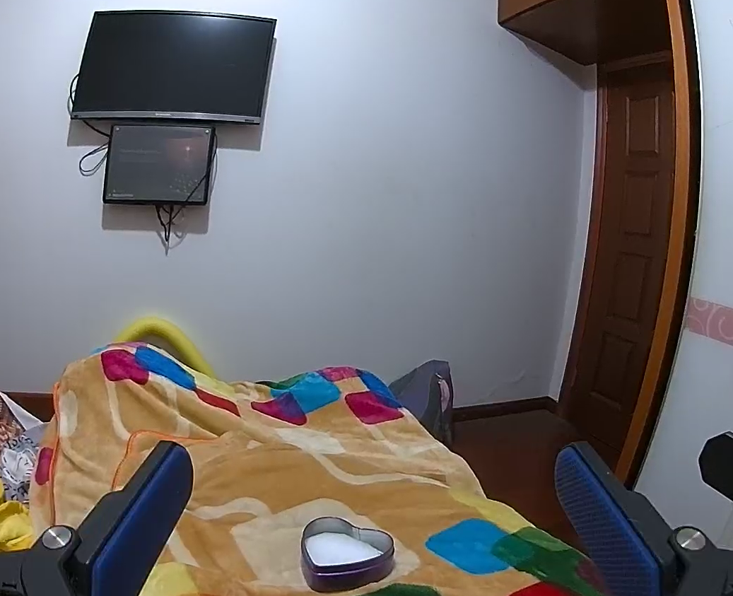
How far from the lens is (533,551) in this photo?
1.409 ft

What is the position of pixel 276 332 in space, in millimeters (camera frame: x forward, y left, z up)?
(1699, 356, -135)

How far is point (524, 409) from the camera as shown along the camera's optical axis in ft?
7.511

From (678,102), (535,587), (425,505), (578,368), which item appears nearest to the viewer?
(535,587)

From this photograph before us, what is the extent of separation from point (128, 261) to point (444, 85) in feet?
4.903

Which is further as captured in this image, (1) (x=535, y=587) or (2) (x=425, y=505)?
(2) (x=425, y=505)

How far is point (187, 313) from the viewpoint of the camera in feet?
5.101

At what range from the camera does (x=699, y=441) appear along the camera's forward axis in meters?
0.935

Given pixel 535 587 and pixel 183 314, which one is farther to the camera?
pixel 183 314

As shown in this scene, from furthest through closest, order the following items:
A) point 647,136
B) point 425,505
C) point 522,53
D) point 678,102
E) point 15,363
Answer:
1. point 522,53
2. point 647,136
3. point 15,363
4. point 678,102
5. point 425,505

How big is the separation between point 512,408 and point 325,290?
4.146 ft

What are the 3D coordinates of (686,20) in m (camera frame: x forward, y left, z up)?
(0.883, -1.009, 0.912)

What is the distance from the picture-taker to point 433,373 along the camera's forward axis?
5.713ft

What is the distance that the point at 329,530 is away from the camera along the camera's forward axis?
17.48 inches

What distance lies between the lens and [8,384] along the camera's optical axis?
1295mm

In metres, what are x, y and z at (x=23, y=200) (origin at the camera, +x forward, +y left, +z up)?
(1.226, 1.282, 0.387)

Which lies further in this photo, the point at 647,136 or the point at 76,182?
the point at 647,136

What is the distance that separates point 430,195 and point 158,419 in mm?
1462

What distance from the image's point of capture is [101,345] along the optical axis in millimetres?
1442

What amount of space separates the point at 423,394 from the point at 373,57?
1.405 m

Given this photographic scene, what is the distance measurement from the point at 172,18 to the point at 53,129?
59.8 cm

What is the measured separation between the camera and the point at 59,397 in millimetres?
695

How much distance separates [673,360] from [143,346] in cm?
143.9
